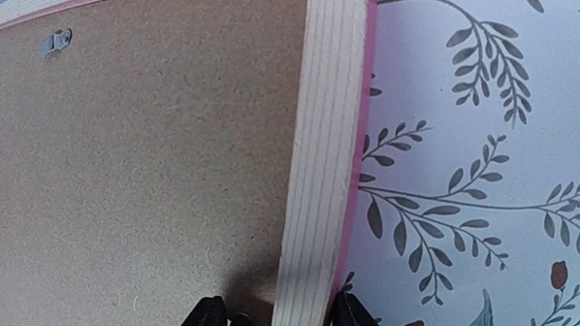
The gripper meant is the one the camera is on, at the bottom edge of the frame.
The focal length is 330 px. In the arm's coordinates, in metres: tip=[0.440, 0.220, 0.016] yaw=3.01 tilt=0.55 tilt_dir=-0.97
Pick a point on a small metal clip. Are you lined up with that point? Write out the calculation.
Small metal clip: at (60, 39)
Where the gripper would land: (276, 310)
Error right in the image ≈ -0.104 m
Error up in the image ≈ 0.100 m
Image right, in the arm's axes = (cos(yaw), sin(yaw)) = (cos(3.01), sin(3.01)) = (-0.991, 0.131)
Image up, in the arm's axes = (-sin(yaw), cos(yaw)) = (-0.131, -0.991)
Move = error right × image right + error up × image up = -0.104 × (-0.991, 0.131) + 0.100 × (-0.131, -0.991) = (0.090, -0.113) m
Goal = tip + move = (0.440, 0.220) + (0.090, -0.113) = (0.530, 0.107) m
Length of the move = √(0.090² + (-0.113)²) = 0.144 m
Lined up (within 0.02 m)? 0.144 ≥ 0.02, so no
